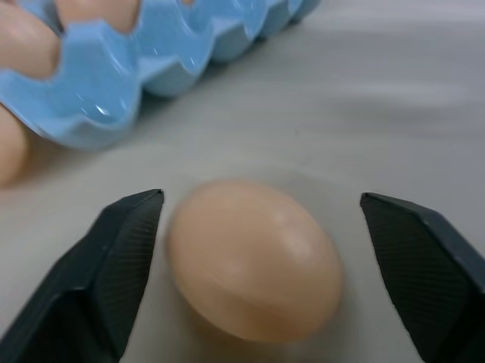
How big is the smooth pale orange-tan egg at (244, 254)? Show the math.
True span ≈ 5.5 cm
Edge pixels: (187, 197), (319, 329)
Span in pixels = √((319 - 187)² + (329 - 197)²) = 187 px
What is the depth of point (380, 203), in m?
0.088
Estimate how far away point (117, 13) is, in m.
0.151
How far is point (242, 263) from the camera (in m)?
0.078
